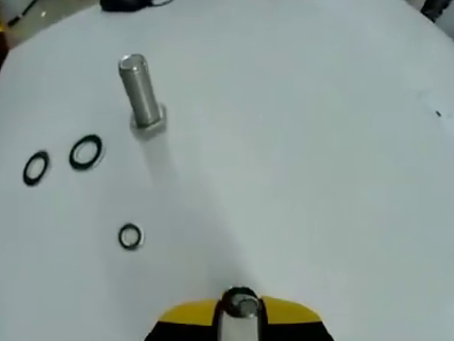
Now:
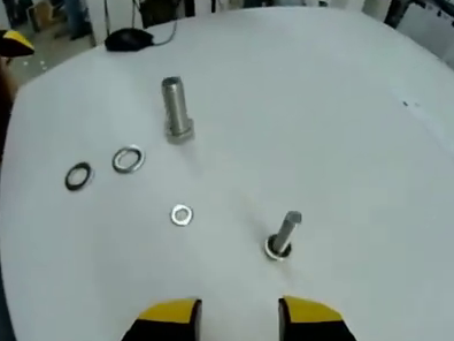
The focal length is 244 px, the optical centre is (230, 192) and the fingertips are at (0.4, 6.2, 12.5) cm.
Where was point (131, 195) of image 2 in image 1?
[84, 197]
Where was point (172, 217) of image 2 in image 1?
[121, 237]
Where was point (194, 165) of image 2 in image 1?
[159, 167]
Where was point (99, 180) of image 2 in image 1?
[55, 175]
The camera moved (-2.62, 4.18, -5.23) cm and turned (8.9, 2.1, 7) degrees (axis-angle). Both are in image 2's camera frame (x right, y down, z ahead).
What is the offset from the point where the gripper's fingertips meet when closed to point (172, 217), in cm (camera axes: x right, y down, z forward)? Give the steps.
Match in image 1: (121, 237)
Lens distortion: significant, but it mostly cancels in the depth
Corrected for the turn = (121, 237) rotated by (-8.9, -2.1, -7) degrees = (114, 293)
Shift in y = 293 - 217 = 76 px
Pixels from centre = 293 - 192 = 101 px
Depth = (focal length * move down - pixels from centre * move ahead) / shift = (244 * 4.18 - 101 * (-5.23)) / 76 = (1019.92 - (-528.23)) / 76 = 1548.15 / 76 = 20.4 cm
Right of the camera ≈ -5.0 cm
Down from the camera ≈ 2.2 cm
Offset = (right, down, depth) - fingertips = (-5.0, 2.2, 20.4) - (0.4, 6.2, 12.5) = (-5.4, -4.0, 7.9) cm
Is that point where the fingertips would close? no
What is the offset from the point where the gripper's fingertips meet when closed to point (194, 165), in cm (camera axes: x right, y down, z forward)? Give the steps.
Match in image 1: (159, 167)
Lens distortion: small
Corrected for the turn = (159, 167) rotated by (-8.9, -2.1, -7) degrees = (149, 214)
Shift in y = 214 - 165 = 49 px
Pixels from centre = 214 - 192 = 22 px
Depth = (focal length * move down - pixels from centre * move ahead) / shift = (244 * 4.18 - 22 * (-5.23)) / 49 = (1019.92 - (-115.06)) / 49 = 1134.98 / 49 = 23.2 cm
Right of the camera = (x - centre x) * depth / focal length = (194 - 230) * 23.2 / 244 = -3.4 cm
Down from the camera = (y - centre y) * depth / focal length = (165 - 192) * 23.2 / 244 = -2.6 cm
Offset = (right, down, depth) - fingertips = (-3.4, -2.6, 23.2) - (0.4, 6.2, 12.5) = (-3.8, -8.8, 10.7) cm
Is that point where the fingertips would close? no
